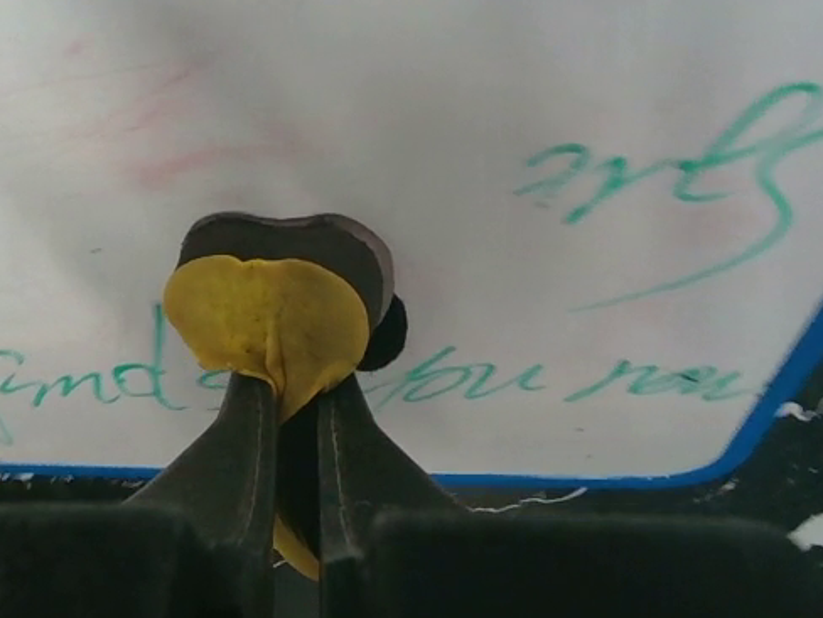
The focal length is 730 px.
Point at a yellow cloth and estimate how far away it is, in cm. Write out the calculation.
Location: (267, 318)
Endpoints: (185, 263), (348, 374)
Apparent size = √((348 − 185)² + (374 − 263)²) = 197 px
Real size ≈ 3.1 cm
Distance = focal length × real size / apparent size = 730 × 3.1 / 197 = 11.5 cm
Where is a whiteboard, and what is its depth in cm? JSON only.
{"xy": [634, 85], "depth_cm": 16.9}
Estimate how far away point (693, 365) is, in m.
0.190
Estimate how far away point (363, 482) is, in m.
0.085
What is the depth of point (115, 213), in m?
0.206
